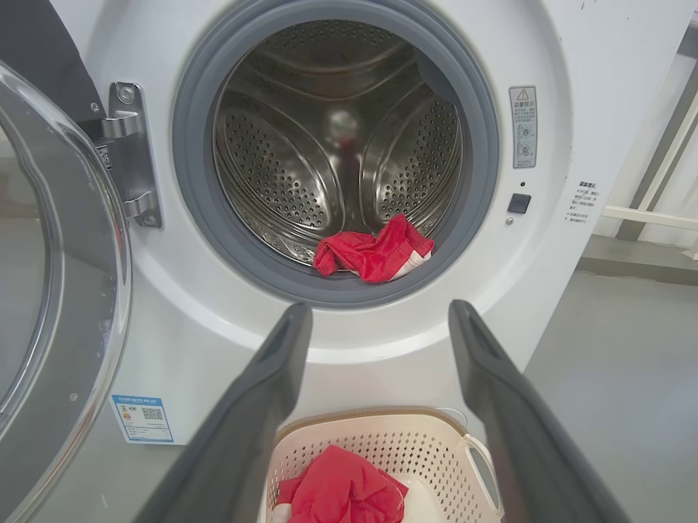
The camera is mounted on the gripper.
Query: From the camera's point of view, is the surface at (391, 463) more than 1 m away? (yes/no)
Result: no
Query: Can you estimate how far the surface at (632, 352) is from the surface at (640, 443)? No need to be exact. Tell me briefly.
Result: Straight-line distance, the surface at (640, 443) to the surface at (632, 352): 0.31 m.
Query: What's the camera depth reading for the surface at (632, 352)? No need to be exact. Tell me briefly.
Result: From the lens, the surface at (632, 352) is about 0.86 m away.
